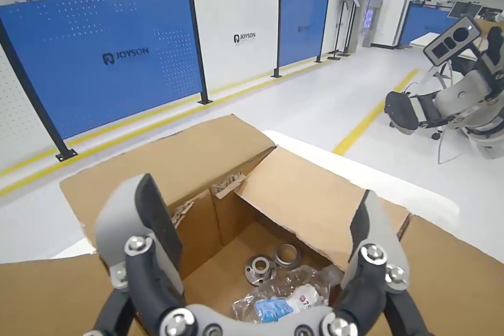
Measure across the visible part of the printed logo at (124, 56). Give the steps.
Real span ~ 38.6 cm
Endpoints: (102, 59), (148, 53)
Span in pixels = sqrt((148 - 102)**2 + (59 - 53)**2) = 46 px
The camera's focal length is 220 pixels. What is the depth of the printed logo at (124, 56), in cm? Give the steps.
Distance from the camera = focal length * real span / span in pixels = 220 * 38.6 / 46 = 184.6 cm
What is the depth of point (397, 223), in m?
0.27
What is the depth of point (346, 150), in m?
1.96
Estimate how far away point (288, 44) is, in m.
3.38
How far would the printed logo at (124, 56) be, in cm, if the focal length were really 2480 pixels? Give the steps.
Distance from the camera = focal length * real span / span in pixels = 2480 * 38.6 / 46 = 2081.0 cm
